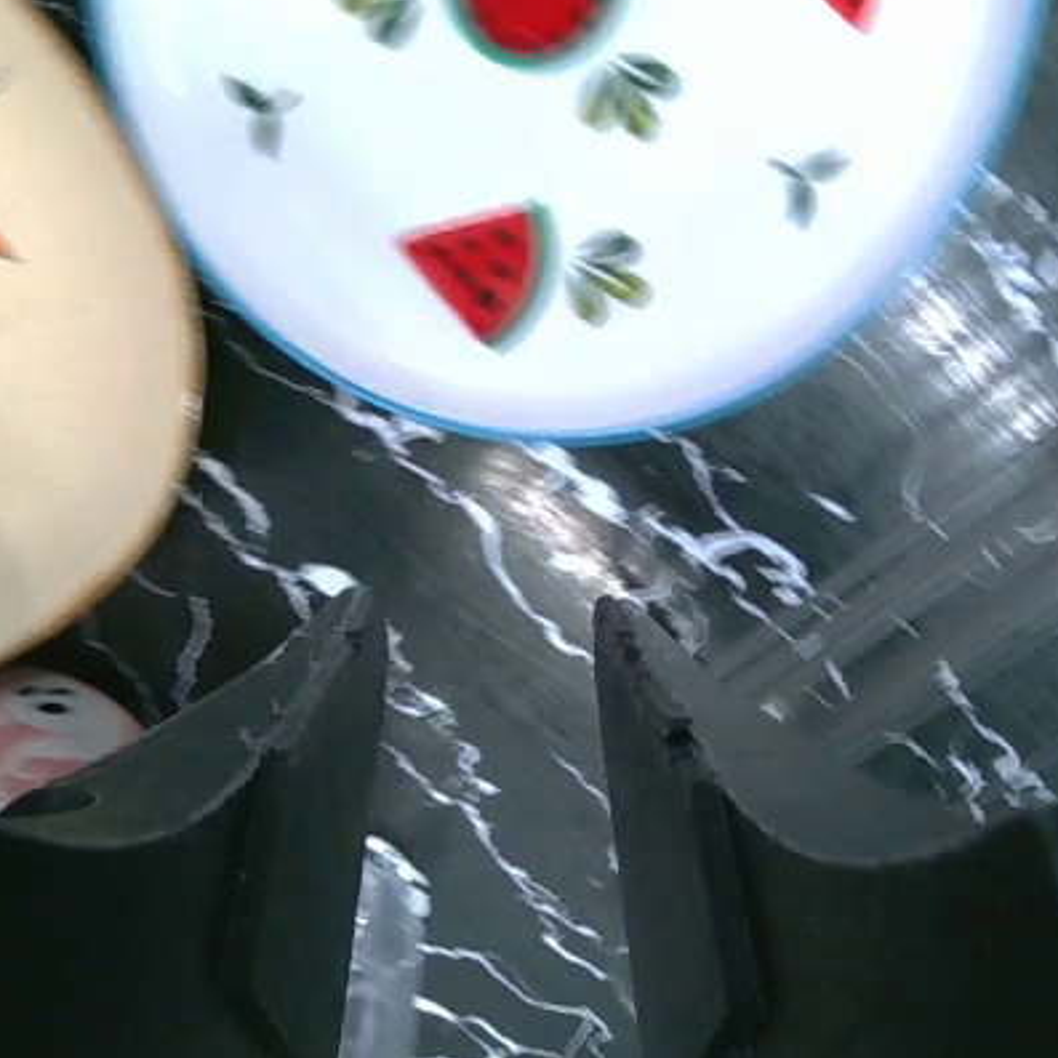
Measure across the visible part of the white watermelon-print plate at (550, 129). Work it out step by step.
Physical size: about 19.2 cm
Opposite edges: (137, 134), (995, 134)
Apparent size = 995 - 137 = 858 px
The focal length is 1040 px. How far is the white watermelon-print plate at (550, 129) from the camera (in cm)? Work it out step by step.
Depth = focal length * physical size / apparent size = 1040 * 19.2 / 858 = 23.3 cm
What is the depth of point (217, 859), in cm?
6.1
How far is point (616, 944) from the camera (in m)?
0.313
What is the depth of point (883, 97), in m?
0.236
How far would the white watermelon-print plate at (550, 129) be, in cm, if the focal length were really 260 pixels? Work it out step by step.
Depth = focal length * physical size / apparent size = 260 * 19.2 / 858 = 5.8 cm
